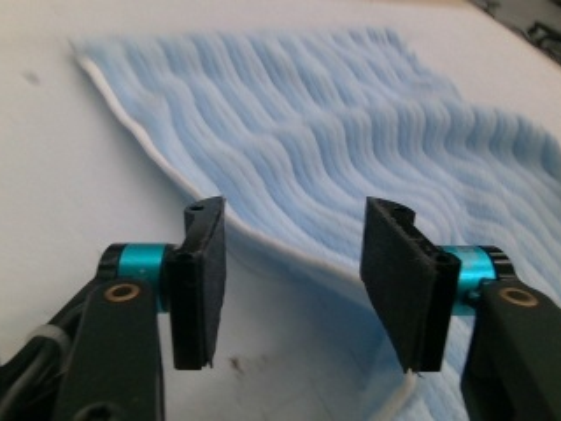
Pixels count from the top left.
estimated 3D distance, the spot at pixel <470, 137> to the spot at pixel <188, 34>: 17.8 centimetres
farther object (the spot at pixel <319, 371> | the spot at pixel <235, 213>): the spot at pixel <235, 213>
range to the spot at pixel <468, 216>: 19.5 centimetres
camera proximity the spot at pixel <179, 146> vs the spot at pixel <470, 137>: the spot at pixel <179, 146>
